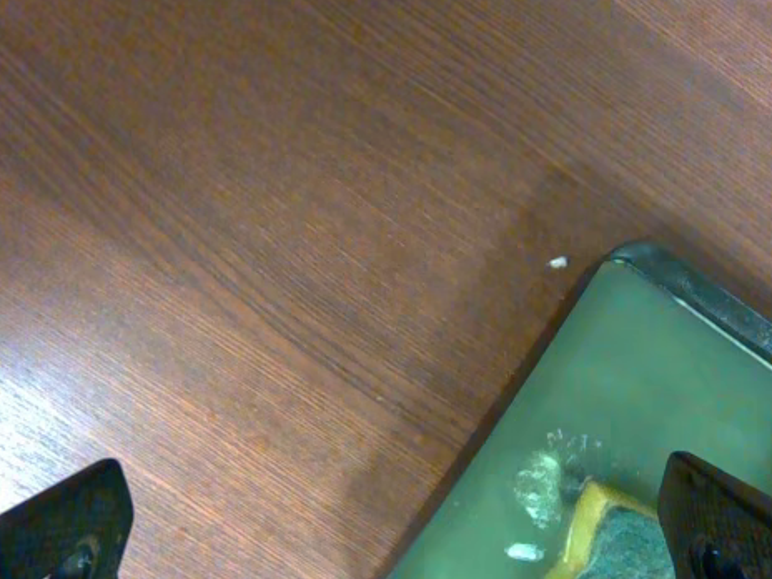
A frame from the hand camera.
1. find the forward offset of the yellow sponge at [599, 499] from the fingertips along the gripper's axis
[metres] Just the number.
0.143
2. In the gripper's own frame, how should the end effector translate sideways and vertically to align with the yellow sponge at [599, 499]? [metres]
right: 0.109, down: 0.155
